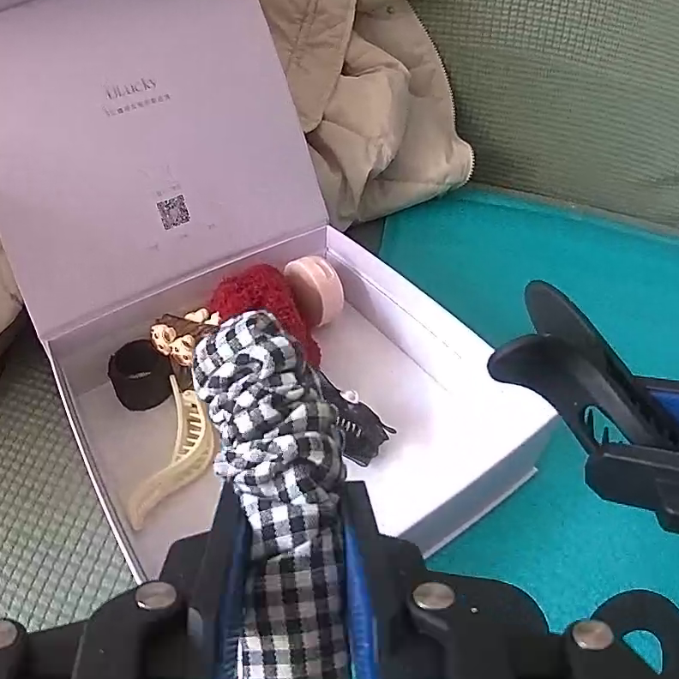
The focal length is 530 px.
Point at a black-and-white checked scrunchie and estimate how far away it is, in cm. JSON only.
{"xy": [277, 434], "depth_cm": 11.2}
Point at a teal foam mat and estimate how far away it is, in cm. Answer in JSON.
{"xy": [603, 571], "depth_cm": 25.2}
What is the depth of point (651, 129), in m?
0.479
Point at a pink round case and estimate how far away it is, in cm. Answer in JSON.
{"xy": [320, 290], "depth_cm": 36.0}
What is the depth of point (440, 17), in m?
0.474
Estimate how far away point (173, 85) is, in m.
0.323
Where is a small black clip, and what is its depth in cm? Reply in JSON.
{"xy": [363, 425], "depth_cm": 29.8}
